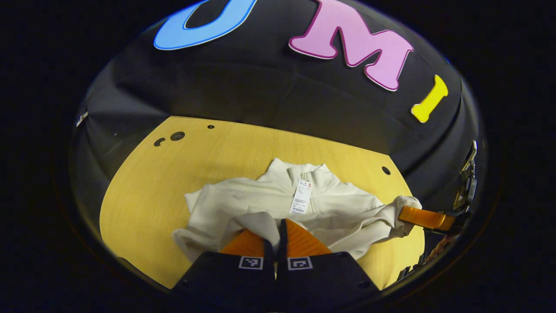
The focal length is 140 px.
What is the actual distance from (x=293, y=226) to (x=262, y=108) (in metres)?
0.402

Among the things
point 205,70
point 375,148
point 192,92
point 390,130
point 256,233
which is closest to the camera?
point 256,233

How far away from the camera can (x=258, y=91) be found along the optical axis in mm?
357

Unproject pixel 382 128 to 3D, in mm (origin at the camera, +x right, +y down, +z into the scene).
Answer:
(419, -140, 421)

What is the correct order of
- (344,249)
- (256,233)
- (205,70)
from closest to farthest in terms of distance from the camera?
(256,233) < (344,249) < (205,70)

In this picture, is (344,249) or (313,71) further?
(313,71)

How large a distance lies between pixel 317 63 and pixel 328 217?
427 millimetres

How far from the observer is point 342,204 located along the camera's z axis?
31.6 cm

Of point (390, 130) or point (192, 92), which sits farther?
point (390, 130)

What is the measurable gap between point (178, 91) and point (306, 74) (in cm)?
40.4

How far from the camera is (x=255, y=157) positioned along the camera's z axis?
395 millimetres

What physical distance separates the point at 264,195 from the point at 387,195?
43.7 cm

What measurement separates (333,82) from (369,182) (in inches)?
15.05

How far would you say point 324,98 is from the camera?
35.4 cm

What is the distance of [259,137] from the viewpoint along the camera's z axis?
0.466 meters

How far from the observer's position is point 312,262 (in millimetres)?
60

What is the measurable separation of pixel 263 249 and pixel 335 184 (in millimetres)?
326

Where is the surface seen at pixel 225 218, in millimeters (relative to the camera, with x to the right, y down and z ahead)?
(-94, 121, 224)

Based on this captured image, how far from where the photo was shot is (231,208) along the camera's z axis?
0.242 metres

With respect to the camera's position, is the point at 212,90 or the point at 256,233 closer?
the point at 256,233

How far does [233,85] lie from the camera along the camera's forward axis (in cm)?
33.3

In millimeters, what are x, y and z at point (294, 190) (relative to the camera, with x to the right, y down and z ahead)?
(43, 83, 329)

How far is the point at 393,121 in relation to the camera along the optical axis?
37.9cm
